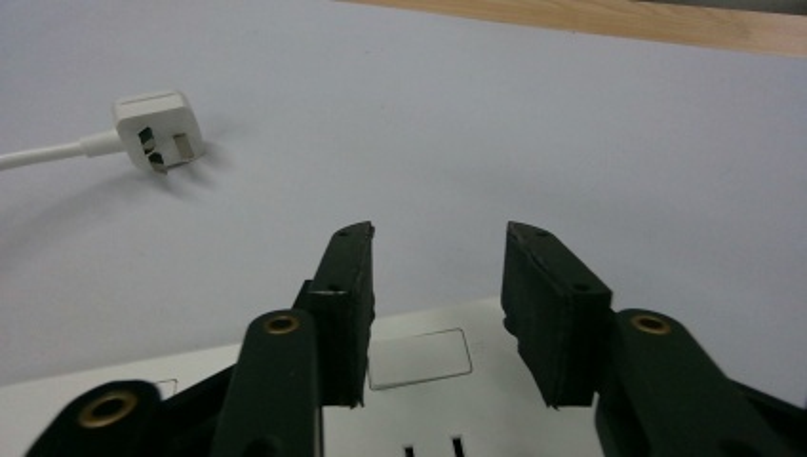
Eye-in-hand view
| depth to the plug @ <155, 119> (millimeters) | 200 |
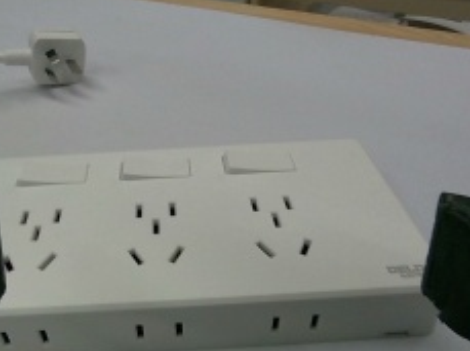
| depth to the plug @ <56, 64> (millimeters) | 299 |
